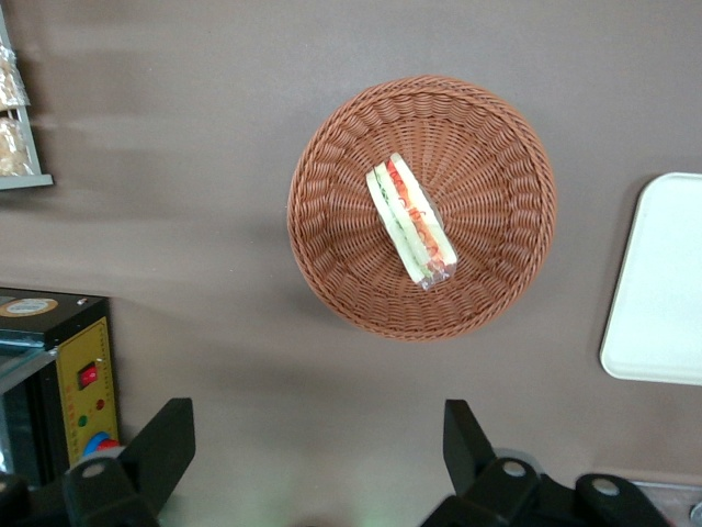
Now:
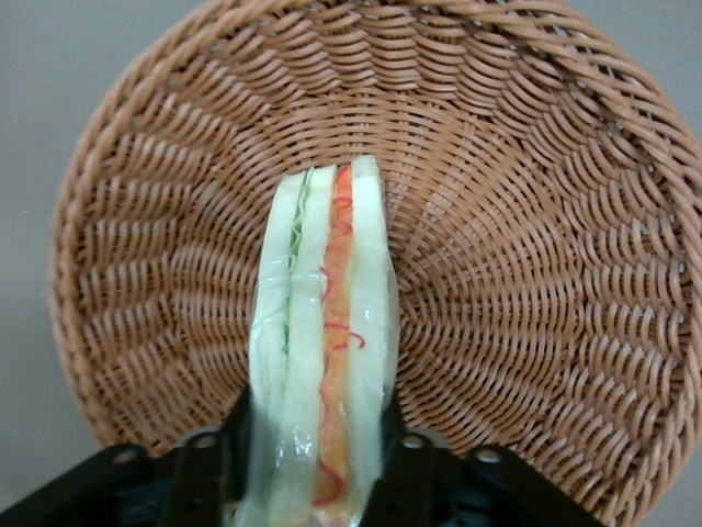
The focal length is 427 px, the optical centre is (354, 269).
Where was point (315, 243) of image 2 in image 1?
[392, 192]
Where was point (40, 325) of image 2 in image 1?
[275, 291]
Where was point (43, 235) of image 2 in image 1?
[263, 249]
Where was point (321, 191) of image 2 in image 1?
[383, 173]
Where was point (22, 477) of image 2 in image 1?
[292, 368]
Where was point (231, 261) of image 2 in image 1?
[353, 220]
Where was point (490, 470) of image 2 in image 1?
on the gripper
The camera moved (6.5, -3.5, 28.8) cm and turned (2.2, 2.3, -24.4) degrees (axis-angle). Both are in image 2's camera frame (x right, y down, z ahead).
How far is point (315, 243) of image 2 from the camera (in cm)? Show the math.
Same point in image 1: (392, 192)
Lens distortion: small
With the camera's turn undone = (392, 192) rotated by (-2.2, -2.3, 24.4) degrees = (400, 227)
Disparity in x = 400 - 315 = 85 px
Pixels from centre = 400 - 354 = 46 px
Depth = (focal length * move right - pixels from centre * move ahead) / disparity = (427 * 6.5 - 46 * 28.8) / 85 = (2775.5 - 1324.8) / 85 = 1450.7 / 85 = 17.1 cm
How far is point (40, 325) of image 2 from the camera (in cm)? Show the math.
Same point in image 1: (275, 291)
Lens distortion: small
With the camera's turn undone = (275, 291) rotated by (-2.2, -2.3, 24.4) degrees = (252, 269)
Disparity in x = 252 - 40 = 212 px
Pixels from centre = 252 - 354 = -102 px
Depth = (focal length * move right - pixels from centre * move ahead) / disparity = (427 * 6.5 - (-102) * 28.8) / 212 = (2775.5 - (-2937.6)) / 212 = 5713.1 / 212 = 26.9 cm
